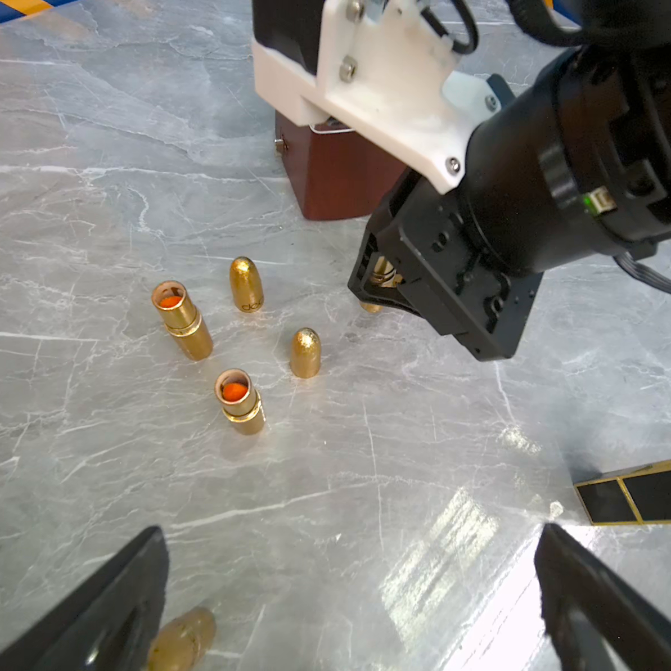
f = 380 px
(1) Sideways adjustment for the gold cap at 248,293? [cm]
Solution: 6.7 centimeters to the left to line up with the gold cap at 248,293.
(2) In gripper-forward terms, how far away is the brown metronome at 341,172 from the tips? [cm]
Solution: Roughly 21.6 centimeters.
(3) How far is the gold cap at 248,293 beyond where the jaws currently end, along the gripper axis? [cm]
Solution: Roughly 16.0 centimeters ahead of the tips.
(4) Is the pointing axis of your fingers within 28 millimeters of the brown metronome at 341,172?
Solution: no
